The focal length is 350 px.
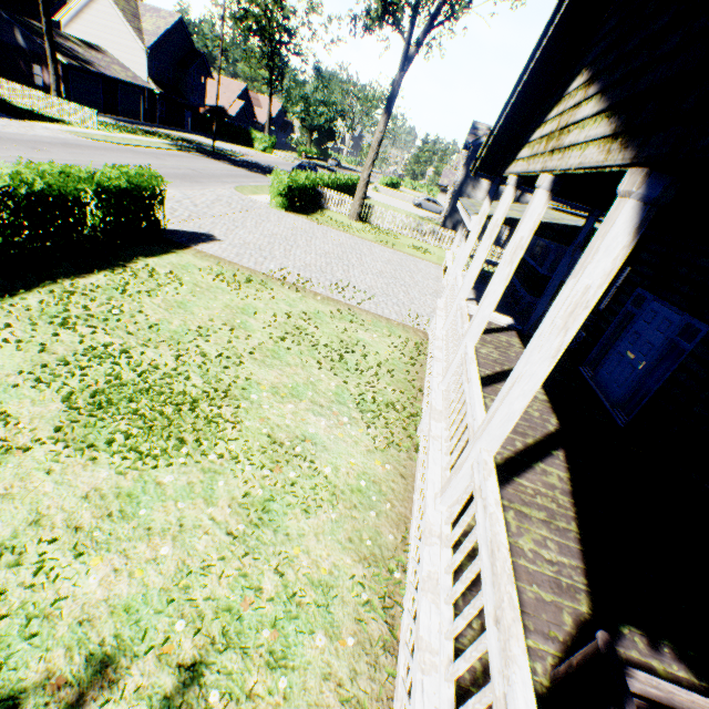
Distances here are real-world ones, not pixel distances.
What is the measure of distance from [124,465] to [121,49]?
53.3m

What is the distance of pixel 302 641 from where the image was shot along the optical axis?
11.3ft

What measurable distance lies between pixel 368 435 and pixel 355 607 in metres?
2.72

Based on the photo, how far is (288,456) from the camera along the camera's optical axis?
531 centimetres

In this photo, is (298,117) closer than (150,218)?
No

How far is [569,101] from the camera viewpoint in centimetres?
454

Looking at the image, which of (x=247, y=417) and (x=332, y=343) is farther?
(x=332, y=343)

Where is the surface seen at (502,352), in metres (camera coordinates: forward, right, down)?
(8.54, 3.56, -0.04)

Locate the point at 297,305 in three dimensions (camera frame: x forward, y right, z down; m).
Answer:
(10.00, -1.61, -1.39)

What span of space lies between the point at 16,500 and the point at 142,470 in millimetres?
1164

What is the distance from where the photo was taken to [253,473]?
4887 millimetres

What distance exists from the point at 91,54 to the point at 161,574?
5062 cm

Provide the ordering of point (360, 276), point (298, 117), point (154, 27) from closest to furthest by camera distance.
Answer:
point (360, 276) → point (154, 27) → point (298, 117)

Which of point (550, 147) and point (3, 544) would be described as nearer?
point (3, 544)

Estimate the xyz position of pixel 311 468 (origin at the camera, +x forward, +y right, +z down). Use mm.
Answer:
(5254, -632, 1683)

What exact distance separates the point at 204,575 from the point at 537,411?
231 inches

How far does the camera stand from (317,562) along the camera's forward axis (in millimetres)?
4113

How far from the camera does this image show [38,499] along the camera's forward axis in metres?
3.85

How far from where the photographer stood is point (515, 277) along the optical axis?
17.6 meters

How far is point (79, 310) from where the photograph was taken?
6.92 metres

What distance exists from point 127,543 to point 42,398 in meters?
2.70

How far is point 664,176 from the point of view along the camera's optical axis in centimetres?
219

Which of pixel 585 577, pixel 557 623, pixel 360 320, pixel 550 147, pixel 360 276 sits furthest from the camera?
pixel 360 276
